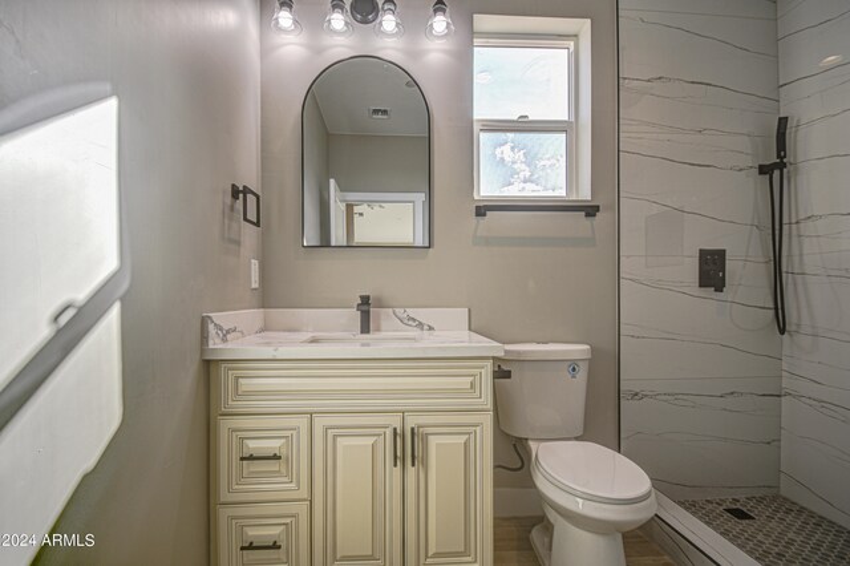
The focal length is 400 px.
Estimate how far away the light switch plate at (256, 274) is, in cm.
165.4
